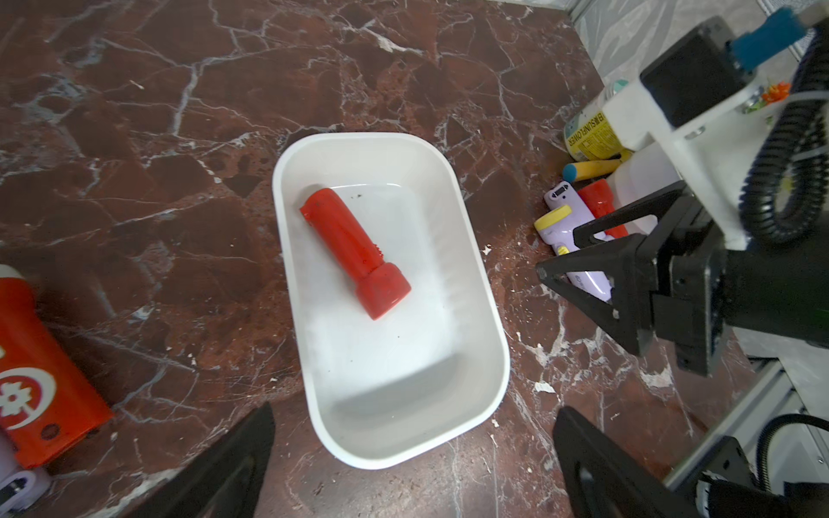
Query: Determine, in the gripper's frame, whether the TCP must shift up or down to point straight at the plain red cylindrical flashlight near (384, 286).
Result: down
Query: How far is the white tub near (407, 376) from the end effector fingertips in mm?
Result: 191 millimeters
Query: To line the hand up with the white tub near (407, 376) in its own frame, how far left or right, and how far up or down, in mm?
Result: left 5 millimeters; down 133 millimeters
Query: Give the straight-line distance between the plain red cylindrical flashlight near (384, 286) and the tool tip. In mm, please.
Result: 161 millimeters
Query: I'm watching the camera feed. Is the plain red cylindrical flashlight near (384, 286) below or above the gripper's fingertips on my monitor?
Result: above
